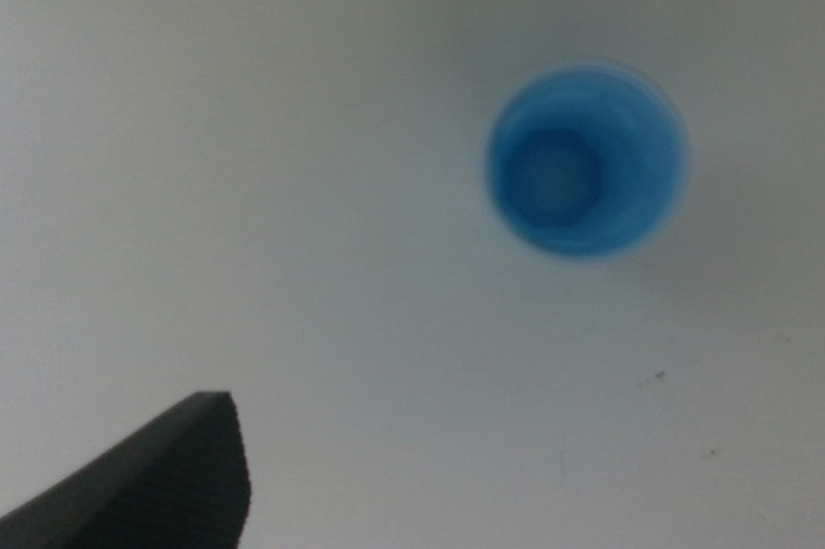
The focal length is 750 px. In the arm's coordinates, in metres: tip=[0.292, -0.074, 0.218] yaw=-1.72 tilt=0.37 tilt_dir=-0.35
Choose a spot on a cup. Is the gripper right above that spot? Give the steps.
Cup: at (585, 161)
Going straight down, the gripper lands at: (485, 307)
Offset right in the image ≈ 0.046 m
Offset up in the image ≈ 0.062 m
Image right, in the arm's axes = (cos(yaw), sin(yaw)) = (cos(-1.72), sin(-1.72)) = (-0.149, -0.989)
Image up, in the arm's axes = (-sin(yaw), cos(yaw)) = (0.989, -0.149)
Move = offset right × image right + offset up × image up = 0.046 × (-0.149, -0.989) + 0.062 × (0.989, -0.149) = (0.054, -0.055) m
Target = tip + move = (0.292, -0.074) + (0.054, -0.055) = (0.346, -0.129) m
Length of the move = √(0.054² + (-0.055)²) = 0.077 m
Lined up (within 0.02 m)? 0.077 ≥ 0.02, so no
